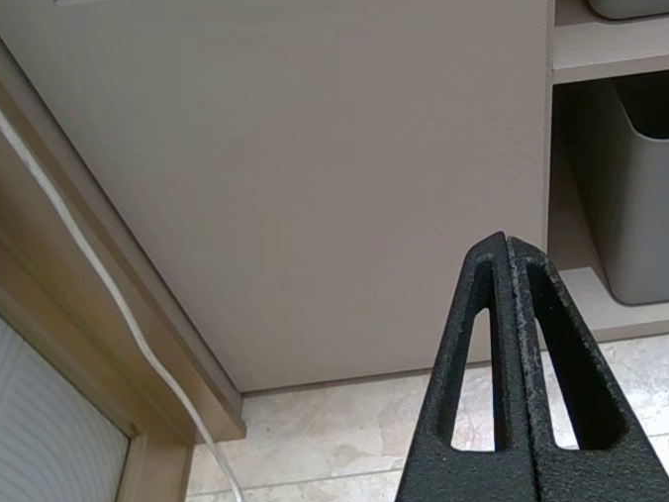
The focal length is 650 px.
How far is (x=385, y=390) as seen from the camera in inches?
35.43

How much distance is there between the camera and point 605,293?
2.820ft

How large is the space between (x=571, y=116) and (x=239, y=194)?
46.3 cm

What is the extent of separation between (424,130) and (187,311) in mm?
363

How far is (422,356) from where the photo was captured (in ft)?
2.840

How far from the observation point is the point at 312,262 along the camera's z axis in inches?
28.23

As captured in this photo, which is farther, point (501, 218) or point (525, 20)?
point (501, 218)

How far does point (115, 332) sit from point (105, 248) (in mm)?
129

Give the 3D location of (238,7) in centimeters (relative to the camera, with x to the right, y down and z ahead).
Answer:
(-6.8, -17.8, 50.3)

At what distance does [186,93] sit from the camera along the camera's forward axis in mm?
559

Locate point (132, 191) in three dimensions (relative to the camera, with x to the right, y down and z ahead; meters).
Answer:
(-0.182, -0.054, 0.639)

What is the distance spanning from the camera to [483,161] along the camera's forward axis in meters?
0.604

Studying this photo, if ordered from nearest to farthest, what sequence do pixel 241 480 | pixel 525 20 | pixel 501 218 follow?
1. pixel 525 20
2. pixel 501 218
3. pixel 241 480

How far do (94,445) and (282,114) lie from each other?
0.425m

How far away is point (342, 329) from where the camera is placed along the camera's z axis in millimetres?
814

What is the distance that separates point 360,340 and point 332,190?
0.259 meters

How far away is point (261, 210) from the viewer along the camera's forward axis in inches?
25.85

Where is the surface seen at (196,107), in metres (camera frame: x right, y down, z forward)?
(-0.111, -0.118, 0.569)

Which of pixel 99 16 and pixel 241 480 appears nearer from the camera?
pixel 99 16

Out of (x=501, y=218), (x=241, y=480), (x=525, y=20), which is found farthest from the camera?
(x=241, y=480)

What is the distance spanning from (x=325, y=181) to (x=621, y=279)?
435 millimetres

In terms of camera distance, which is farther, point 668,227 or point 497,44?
point 668,227

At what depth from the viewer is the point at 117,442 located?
0.786 m
